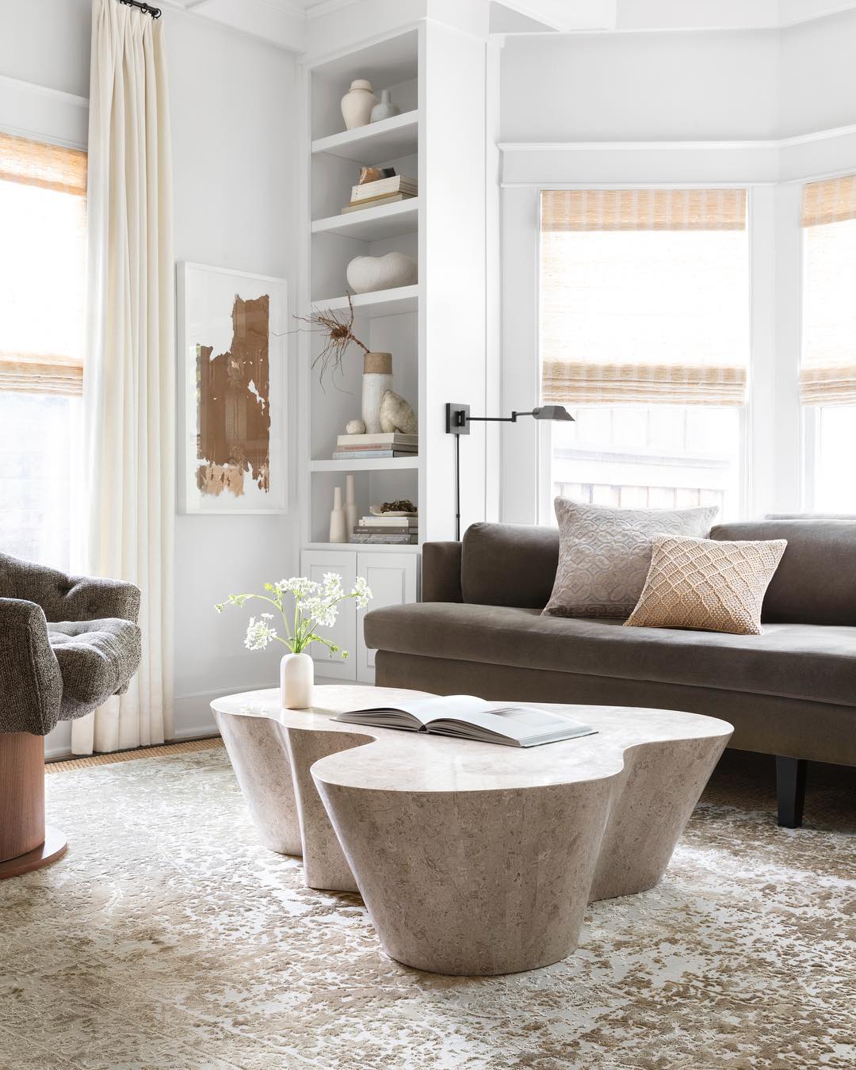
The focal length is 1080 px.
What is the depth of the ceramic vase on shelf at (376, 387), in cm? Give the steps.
Endpoints: (377, 351), (375, 433)
Actual size ≈ 36.1 cm
Size in the image = √((377 - 375)² + (433 - 351)²) = 82 px
Distance = focal length × actual size / size in the image = 1080 × 36.1 / 82 = 475.5 cm
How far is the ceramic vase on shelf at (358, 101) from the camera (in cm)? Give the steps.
Endpoints: (359, 79), (359, 128)
Actual size ≈ 21.9 cm
Size in the image = 128 - 79 = 49 px
Distance = focal length × actual size / size in the image = 1080 × 21.9 / 49 = 482.7 cm
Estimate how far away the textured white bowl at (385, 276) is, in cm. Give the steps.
Endpoints: (346, 278), (416, 267)
Actual size ≈ 31.0 cm
Size in the image = √((416 - 346)² + (278 - 267)²) = 71 px
Distance = focal length × actual size / size in the image = 1080 × 31.0 / 71 = 471.5 cm
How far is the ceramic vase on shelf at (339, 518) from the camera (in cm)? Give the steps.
Endpoints: (338, 486), (337, 543)
Actual size ≈ 25.5 cm
Size in the image = √((338 - 337)² + (543 - 486)²) = 57 px
Distance = focal length × actual size / size in the image = 1080 × 25.5 / 57 = 483.2 cm
